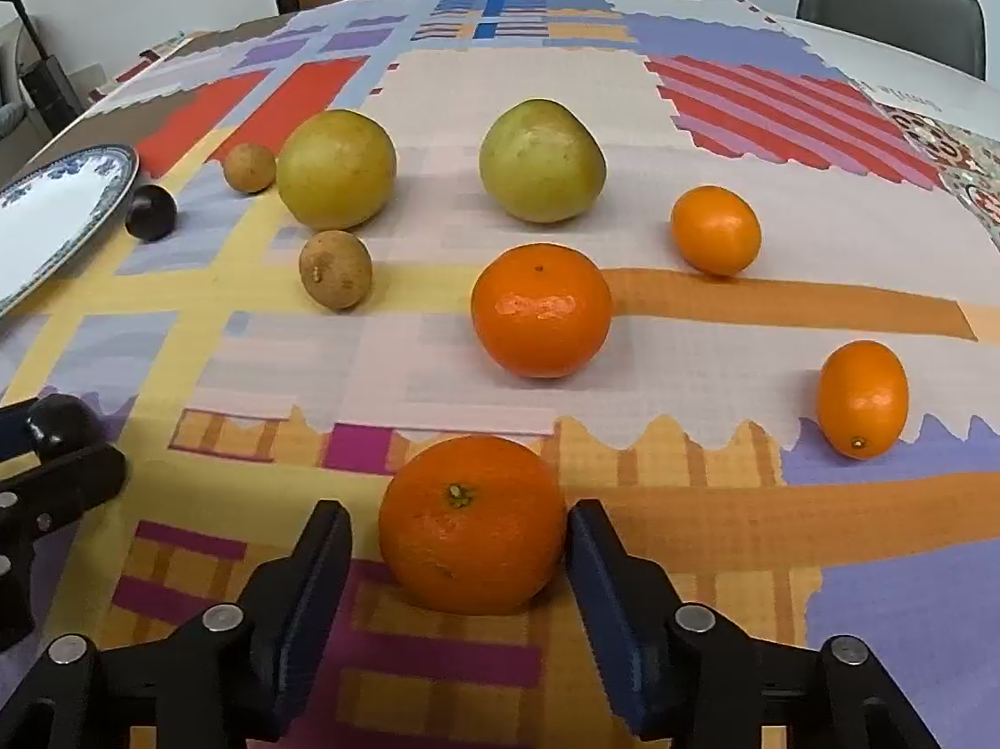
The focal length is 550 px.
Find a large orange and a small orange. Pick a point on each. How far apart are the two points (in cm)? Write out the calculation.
Large orange: at (471, 517), depth ≈ 10.4 cm
Small orange: at (862, 401), depth ≈ 12.1 cm
Gap across the image ≈ 11.0 cm
Depth gap = 12.1 - 10.4 = 1.7 cm
Straight-line distance = sqrt(gap across the image^2 + depth gap^2) = sqrt(11.0^2 + 1.7^2) = 11.1 cm
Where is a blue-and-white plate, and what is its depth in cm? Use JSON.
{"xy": [36, 224], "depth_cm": 27.7}
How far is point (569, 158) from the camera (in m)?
0.18
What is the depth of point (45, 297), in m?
0.22
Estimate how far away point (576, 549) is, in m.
0.11
